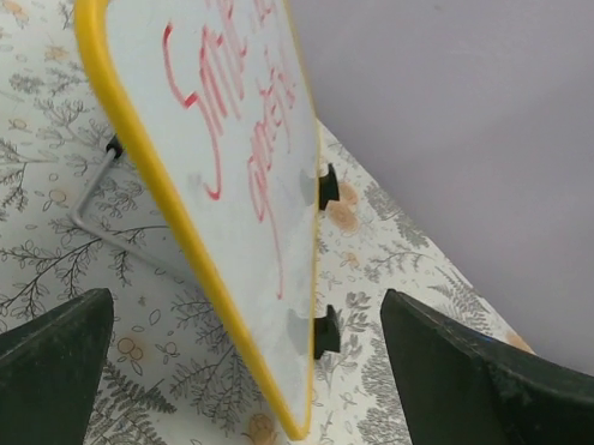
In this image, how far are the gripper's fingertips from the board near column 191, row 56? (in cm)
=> Something like 8.4 centimeters.
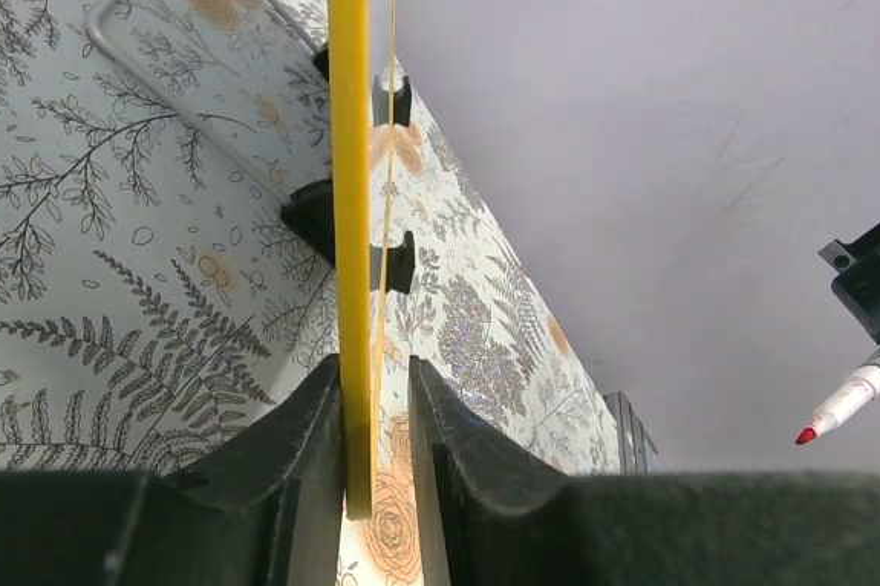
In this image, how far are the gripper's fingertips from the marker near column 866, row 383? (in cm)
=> Something like 17.0 centimeters.
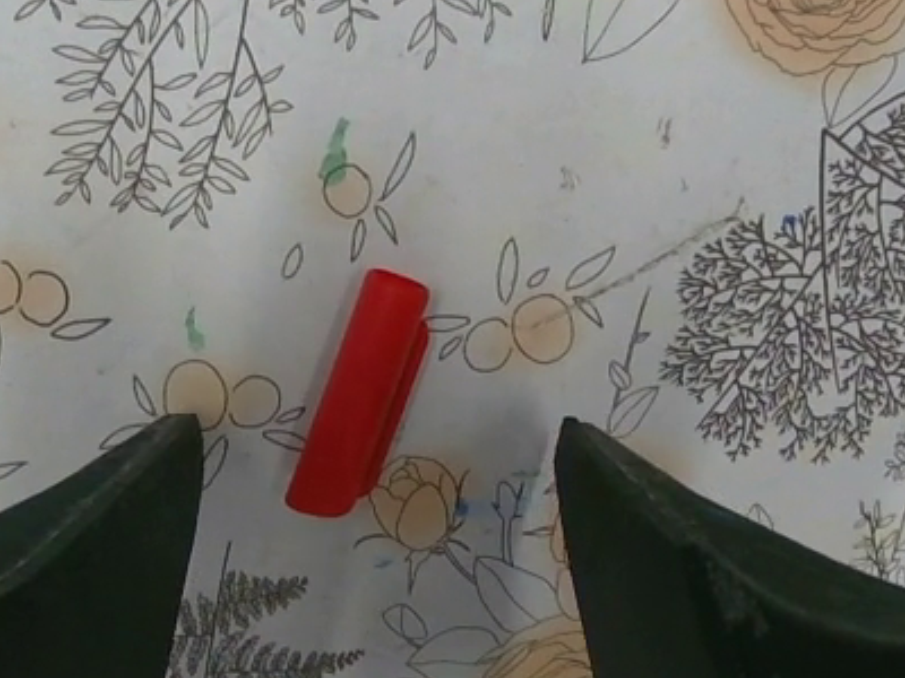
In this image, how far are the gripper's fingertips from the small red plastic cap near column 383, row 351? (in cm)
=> Something like 1.6 centimeters.
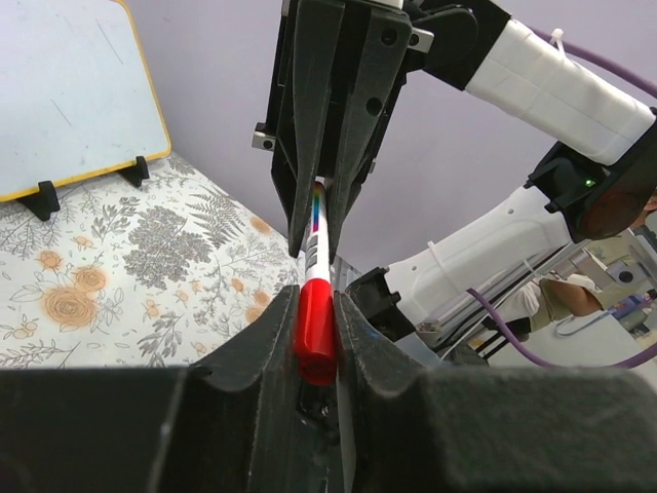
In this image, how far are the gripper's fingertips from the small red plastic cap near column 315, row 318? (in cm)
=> Something like 2.2 centimeters.
